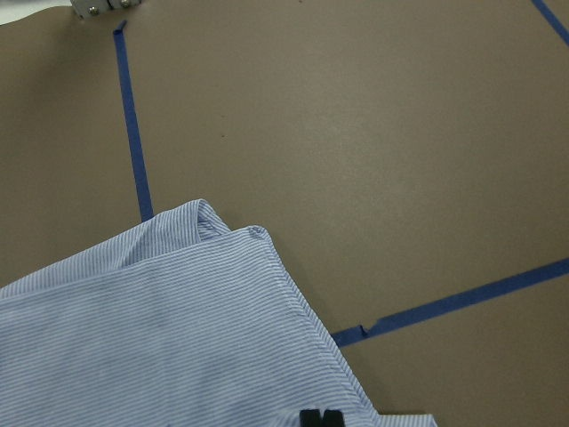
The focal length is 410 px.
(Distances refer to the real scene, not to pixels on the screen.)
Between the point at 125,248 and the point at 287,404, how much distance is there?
0.160m

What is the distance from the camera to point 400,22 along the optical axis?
0.392m

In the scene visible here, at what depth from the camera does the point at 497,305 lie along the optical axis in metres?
0.274

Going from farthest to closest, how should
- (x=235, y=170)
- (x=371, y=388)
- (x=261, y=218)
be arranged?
(x=235, y=170) > (x=261, y=218) > (x=371, y=388)

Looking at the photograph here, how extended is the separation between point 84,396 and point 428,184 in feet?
0.919

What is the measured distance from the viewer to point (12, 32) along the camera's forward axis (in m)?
0.425

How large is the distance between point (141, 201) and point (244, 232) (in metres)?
0.089

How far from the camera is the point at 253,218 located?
0.313m

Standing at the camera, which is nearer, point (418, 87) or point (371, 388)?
point (371, 388)

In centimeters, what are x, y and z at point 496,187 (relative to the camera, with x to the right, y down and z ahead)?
(16.0, -1.9, 31.1)

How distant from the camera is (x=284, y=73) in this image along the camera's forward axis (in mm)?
374

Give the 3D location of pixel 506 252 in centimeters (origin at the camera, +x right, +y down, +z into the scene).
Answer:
(15.5, 2.8, 28.9)

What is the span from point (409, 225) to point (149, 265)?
0.192 metres

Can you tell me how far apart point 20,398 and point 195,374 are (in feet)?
0.375

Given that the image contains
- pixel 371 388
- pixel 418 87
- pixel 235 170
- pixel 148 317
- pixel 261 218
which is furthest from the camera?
pixel 418 87

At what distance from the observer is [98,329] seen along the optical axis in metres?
0.280

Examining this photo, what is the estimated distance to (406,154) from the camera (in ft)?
1.079

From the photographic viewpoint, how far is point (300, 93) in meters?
0.363

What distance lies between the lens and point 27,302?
0.294 m

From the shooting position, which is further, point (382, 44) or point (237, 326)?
point (382, 44)

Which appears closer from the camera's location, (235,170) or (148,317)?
(148,317)

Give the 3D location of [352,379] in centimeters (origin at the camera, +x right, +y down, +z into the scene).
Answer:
(4.1, 10.3, 25.4)

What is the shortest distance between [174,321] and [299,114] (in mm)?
195
